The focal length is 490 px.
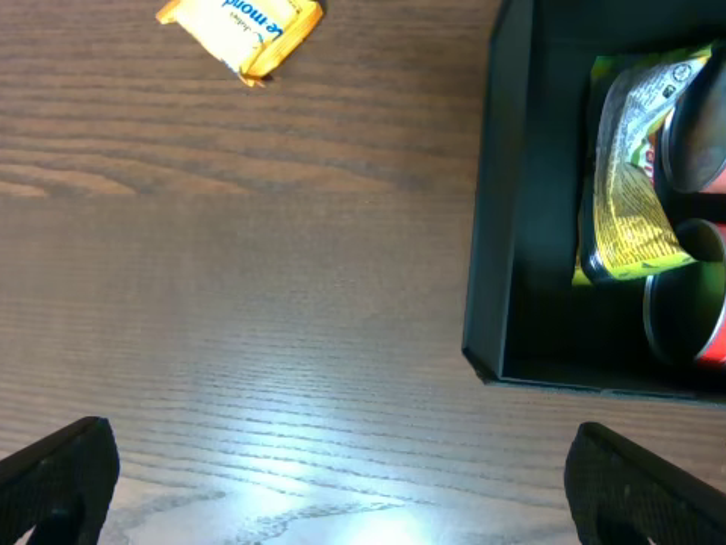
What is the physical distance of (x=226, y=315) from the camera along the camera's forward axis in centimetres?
29.3

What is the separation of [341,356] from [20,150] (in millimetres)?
246

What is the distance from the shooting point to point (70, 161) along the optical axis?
30.3 centimetres

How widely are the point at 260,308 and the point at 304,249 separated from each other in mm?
44

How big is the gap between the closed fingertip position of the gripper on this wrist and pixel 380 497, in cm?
21.3

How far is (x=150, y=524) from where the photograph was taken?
0.970 feet

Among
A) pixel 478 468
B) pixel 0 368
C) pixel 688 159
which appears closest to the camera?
pixel 688 159

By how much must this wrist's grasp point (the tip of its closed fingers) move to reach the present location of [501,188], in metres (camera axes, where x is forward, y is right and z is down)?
(0.135, 0.069, -0.072)

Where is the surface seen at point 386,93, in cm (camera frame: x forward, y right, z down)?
(28.7, 1.3, -10.4)

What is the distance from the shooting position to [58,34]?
0.999 feet

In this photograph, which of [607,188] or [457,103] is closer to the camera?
[607,188]

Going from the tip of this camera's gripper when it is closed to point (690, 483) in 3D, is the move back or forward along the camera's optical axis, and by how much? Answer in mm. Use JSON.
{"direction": "back", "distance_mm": 24}

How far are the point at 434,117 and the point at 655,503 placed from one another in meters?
0.245

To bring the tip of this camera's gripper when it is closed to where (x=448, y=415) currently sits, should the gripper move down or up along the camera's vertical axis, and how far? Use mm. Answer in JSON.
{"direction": "down", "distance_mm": 47}

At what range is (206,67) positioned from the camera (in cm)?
29.6

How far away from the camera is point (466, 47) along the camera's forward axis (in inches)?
11.15

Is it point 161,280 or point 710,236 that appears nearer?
point 710,236

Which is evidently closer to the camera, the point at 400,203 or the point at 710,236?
the point at 710,236

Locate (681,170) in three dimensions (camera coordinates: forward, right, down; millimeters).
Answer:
(250, 158, -51)

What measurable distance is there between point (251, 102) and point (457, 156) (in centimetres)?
12.7

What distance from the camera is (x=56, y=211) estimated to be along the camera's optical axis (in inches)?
11.93

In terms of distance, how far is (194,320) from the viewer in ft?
0.967

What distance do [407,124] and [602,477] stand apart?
0.234 m

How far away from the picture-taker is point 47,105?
11.99 inches

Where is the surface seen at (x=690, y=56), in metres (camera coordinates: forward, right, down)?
(0.232, 0.151, -0.099)

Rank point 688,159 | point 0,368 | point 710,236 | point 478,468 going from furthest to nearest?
point 0,368, point 478,468, point 688,159, point 710,236

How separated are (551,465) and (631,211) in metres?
0.144
